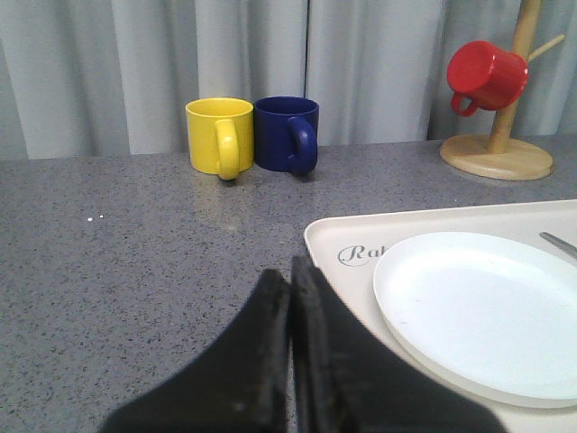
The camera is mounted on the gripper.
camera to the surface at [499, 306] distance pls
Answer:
361 mm.
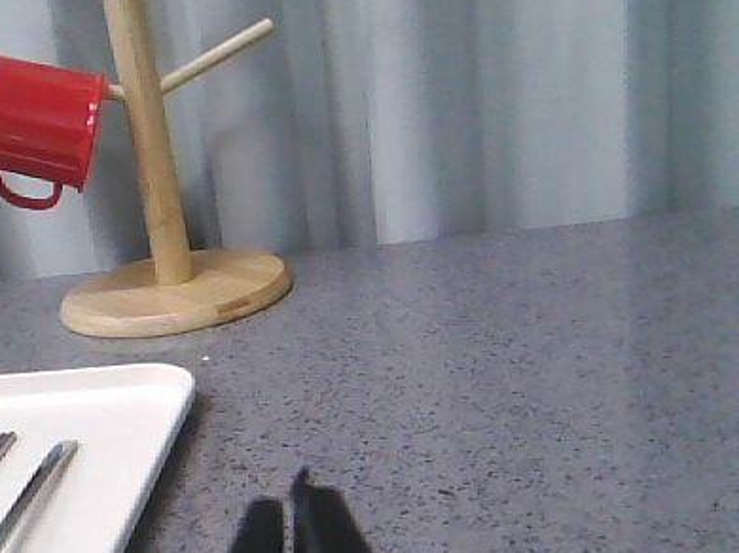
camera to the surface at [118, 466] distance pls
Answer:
380 mm.
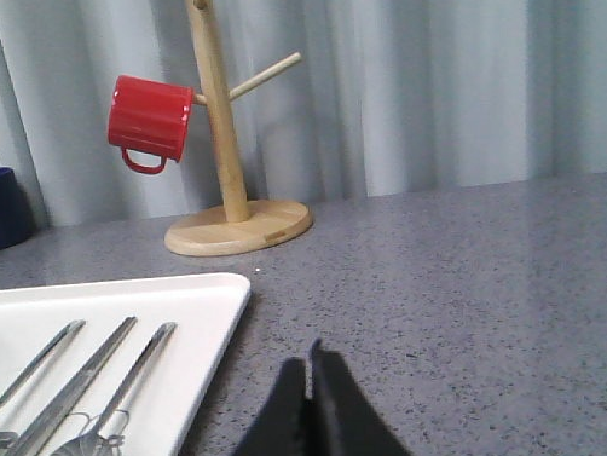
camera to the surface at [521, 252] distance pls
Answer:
463 mm.
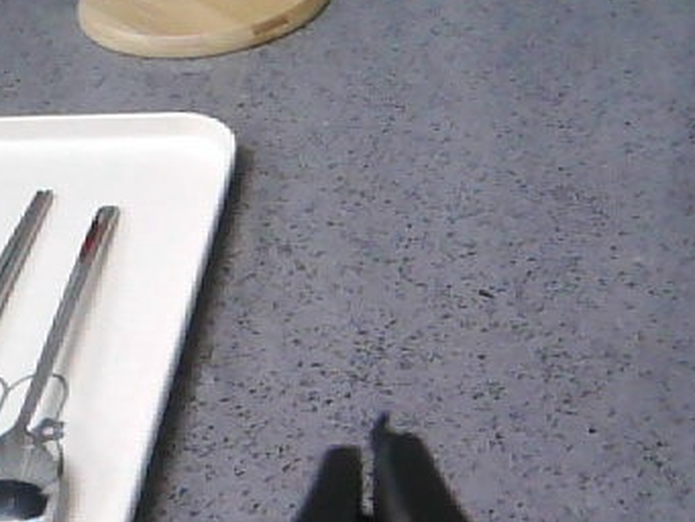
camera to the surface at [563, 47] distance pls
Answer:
523 mm.
